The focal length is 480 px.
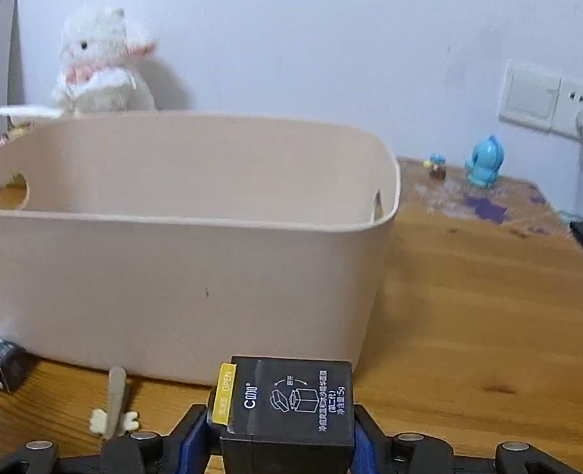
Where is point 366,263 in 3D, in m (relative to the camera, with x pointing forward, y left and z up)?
(0.222, -0.035, -0.012)

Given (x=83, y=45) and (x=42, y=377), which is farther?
(x=83, y=45)

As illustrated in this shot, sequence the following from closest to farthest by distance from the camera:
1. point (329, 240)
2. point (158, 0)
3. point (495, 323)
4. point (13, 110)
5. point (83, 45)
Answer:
point (329, 240), point (495, 323), point (13, 110), point (83, 45), point (158, 0)

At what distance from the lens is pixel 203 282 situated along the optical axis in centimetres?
21.9

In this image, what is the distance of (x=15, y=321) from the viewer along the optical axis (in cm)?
25.4

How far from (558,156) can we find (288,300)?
62.0cm

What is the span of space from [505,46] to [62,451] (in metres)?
0.696

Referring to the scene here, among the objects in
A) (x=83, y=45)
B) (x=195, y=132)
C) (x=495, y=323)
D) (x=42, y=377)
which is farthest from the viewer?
(x=83, y=45)

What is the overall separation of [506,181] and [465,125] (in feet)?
0.336

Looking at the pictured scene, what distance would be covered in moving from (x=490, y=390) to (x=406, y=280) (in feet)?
0.438

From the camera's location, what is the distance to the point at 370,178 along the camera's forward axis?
0.358 m

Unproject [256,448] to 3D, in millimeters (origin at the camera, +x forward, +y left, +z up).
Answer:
(112, 9, -53)

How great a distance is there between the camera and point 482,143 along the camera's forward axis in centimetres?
60.3

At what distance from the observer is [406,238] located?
46.3 centimetres

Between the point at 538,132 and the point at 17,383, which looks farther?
the point at 538,132

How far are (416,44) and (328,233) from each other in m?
0.525

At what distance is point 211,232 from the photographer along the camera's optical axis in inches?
8.04

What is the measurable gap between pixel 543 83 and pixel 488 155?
16.0 centimetres

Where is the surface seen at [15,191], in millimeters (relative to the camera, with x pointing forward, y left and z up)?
(545, 356, 70)

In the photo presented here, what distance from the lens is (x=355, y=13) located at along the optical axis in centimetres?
61.6

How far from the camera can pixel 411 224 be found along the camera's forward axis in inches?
19.33

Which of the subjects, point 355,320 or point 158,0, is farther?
point 158,0

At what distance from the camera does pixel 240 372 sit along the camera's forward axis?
12.8cm
